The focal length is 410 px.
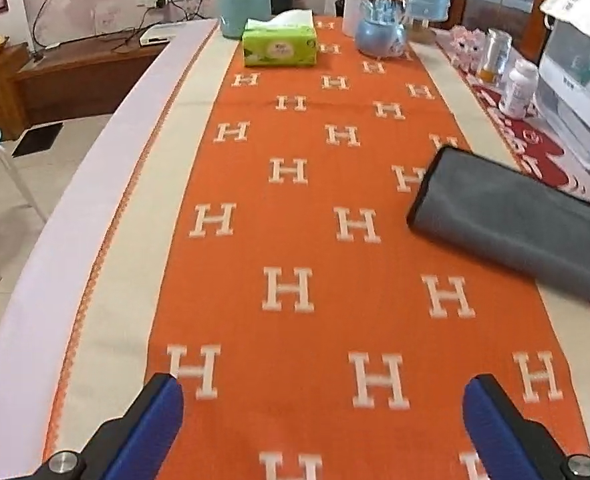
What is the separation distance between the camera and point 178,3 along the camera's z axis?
2.00m

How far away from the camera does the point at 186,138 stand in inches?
21.38

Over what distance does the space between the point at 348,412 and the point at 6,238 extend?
5.718 ft

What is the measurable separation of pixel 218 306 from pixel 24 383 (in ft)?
0.65

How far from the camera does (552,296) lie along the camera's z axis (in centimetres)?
36.5

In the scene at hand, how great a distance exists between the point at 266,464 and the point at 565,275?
0.35 m

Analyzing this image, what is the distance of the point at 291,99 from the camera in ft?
2.03

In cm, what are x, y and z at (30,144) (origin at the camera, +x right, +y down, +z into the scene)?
(-149.9, -56.6, 193.7)

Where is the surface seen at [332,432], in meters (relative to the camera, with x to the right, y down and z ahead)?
(0.026, 0.141, 0.278)

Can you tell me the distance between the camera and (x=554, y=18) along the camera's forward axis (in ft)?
1.82

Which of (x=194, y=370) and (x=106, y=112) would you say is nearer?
(x=194, y=370)

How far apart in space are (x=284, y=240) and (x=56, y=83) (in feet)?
7.22

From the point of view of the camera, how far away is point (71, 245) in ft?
1.33

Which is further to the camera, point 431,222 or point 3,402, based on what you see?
point 431,222

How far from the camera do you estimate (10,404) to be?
27.7 cm

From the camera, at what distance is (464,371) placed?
31.1 cm

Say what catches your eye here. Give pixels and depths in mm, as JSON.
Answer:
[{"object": "pill bottle", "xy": [519, 89], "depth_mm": 592}, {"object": "orange runner", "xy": [322, 287], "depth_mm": 372}, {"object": "snow globe", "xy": [381, 20], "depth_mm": 722}, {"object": "green tissue box", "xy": [278, 45], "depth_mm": 683}]

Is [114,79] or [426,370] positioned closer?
[426,370]
